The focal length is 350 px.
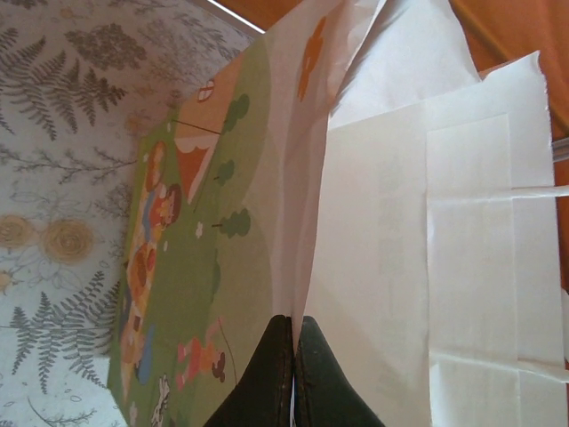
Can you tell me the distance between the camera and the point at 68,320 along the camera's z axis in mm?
289

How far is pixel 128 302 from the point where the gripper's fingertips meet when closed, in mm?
232

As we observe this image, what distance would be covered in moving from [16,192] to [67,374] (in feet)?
0.513

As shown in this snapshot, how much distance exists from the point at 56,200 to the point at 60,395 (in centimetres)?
16.1

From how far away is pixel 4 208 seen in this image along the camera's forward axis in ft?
0.914

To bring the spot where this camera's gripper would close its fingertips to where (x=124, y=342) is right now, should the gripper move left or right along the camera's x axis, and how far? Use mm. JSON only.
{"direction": "left", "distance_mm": 128}

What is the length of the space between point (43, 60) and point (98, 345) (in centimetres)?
26.3

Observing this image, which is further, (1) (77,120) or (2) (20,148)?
(1) (77,120)

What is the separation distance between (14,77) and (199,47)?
0.200 metres

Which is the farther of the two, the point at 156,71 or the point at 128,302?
the point at 156,71

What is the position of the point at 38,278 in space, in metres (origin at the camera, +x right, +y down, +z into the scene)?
(-0.203, 0.055, 0.283)

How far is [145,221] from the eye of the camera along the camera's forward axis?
0.920 feet

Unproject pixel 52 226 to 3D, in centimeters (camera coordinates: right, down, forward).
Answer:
(-20.1, 1.2, 29.6)

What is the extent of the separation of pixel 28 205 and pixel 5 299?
77 millimetres

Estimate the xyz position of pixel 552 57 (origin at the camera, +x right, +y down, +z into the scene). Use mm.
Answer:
(427, -248, 548)

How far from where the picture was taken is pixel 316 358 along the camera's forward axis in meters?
0.067

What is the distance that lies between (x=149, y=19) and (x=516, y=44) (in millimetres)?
530

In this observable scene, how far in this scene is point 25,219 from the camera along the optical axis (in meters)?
0.285

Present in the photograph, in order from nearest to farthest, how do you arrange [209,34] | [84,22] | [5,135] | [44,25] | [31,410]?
[31,410] → [5,135] → [44,25] → [84,22] → [209,34]

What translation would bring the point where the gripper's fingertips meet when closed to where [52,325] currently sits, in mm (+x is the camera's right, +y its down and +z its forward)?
(-193, 60, 187)

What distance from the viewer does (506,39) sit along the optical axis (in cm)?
52.0

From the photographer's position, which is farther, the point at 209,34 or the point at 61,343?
the point at 209,34

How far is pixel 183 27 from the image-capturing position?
1.364ft

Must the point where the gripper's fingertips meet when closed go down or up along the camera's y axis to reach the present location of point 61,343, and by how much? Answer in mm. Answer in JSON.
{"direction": "down", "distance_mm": 75}

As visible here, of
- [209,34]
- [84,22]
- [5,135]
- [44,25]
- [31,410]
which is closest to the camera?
[31,410]

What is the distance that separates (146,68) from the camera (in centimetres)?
37.7

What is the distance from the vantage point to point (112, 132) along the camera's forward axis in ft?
1.121
